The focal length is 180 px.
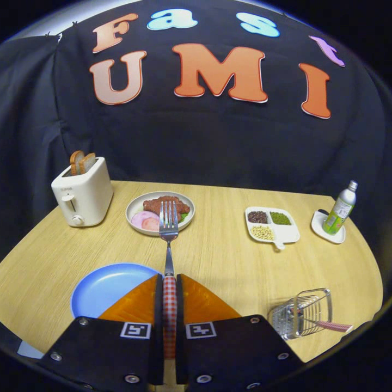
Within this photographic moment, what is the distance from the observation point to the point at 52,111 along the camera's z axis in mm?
600

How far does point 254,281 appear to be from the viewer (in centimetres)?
31.9

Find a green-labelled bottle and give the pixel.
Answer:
(341,208)

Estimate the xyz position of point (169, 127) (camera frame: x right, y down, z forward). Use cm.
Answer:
(-9.6, -31.9, 66.5)

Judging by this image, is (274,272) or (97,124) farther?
(97,124)

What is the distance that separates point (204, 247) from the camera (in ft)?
1.361

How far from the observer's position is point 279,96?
515 mm

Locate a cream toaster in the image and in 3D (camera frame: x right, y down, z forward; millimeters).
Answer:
(82, 198), at (-287, 5, 389)

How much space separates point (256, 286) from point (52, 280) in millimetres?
447

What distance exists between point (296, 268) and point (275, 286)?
8.2cm

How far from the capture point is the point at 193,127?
65.5cm

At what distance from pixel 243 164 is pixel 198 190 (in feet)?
0.736

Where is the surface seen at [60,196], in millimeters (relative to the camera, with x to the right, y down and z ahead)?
(-346, -3, 365)

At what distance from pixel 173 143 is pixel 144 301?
2.291ft

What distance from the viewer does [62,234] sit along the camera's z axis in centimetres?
40.2

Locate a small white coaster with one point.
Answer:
(338, 237)

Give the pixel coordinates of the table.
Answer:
(219,261)

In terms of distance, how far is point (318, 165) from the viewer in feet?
2.085

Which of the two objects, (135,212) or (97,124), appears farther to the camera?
(97,124)

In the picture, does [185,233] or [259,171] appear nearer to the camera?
[185,233]

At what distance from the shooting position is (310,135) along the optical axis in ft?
1.883

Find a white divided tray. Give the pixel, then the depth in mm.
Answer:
(272, 224), 466 mm
